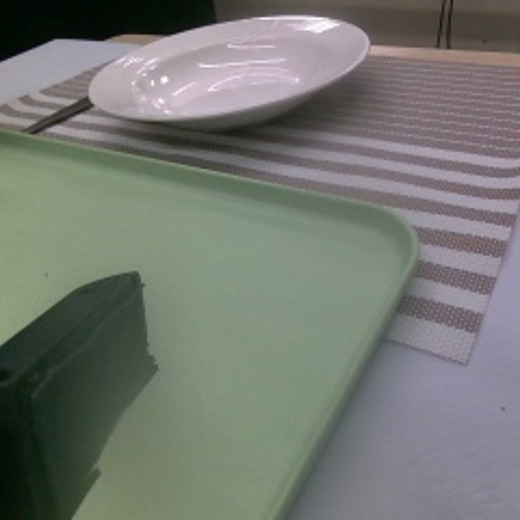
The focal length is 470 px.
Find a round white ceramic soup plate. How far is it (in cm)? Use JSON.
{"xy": [224, 74], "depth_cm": 40.5}
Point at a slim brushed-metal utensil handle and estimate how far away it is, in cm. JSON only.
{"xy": [74, 105], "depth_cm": 40.6}
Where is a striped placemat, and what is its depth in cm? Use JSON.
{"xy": [414, 139], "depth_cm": 29.3}
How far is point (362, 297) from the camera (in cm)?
19.5
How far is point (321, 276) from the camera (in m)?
0.207
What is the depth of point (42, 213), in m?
0.271
